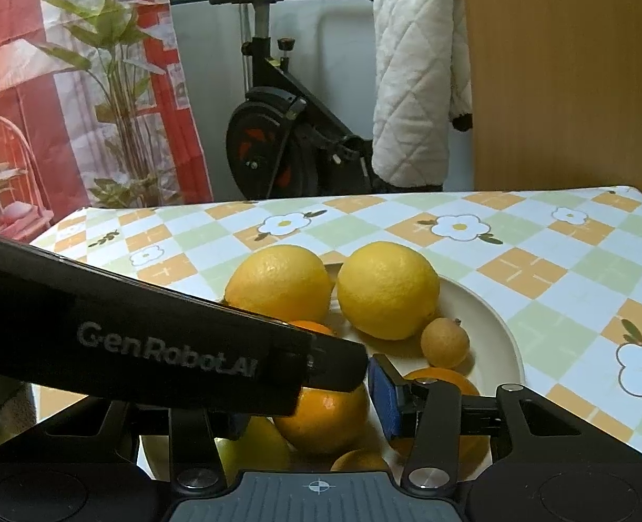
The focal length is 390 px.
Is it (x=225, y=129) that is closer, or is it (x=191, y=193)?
(x=191, y=193)

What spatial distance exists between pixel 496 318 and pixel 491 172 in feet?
1.390

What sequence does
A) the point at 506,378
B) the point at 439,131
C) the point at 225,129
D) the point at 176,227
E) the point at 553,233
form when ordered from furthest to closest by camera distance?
1. the point at 225,129
2. the point at 439,131
3. the point at 176,227
4. the point at 553,233
5. the point at 506,378

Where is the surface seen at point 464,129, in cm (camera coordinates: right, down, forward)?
(29.3, -27.1, 73.7)

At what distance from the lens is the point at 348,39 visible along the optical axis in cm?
121.5

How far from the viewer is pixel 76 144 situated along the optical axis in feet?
2.808

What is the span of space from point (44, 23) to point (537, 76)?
1.075 meters

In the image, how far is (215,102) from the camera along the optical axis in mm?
1474

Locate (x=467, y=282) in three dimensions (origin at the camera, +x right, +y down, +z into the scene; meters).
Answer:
(0.106, 0.015, 0.272)

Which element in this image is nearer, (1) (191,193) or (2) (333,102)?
(1) (191,193)

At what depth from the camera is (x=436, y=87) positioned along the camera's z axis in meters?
0.658

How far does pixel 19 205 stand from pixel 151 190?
399mm

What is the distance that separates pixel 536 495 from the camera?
4.5 cm

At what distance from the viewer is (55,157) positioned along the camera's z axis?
32.30 inches

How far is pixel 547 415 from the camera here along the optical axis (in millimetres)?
72

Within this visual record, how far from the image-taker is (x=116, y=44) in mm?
845

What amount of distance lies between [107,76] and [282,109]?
544 millimetres

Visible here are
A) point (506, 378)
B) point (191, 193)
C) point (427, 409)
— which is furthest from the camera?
point (191, 193)

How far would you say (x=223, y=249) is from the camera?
38.0 centimetres

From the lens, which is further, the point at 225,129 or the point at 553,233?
the point at 225,129

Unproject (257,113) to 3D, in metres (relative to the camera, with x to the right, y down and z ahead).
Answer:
(-0.208, -0.488, 1.231)

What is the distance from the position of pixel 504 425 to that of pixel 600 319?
7.89 inches

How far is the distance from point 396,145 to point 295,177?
58.4 cm
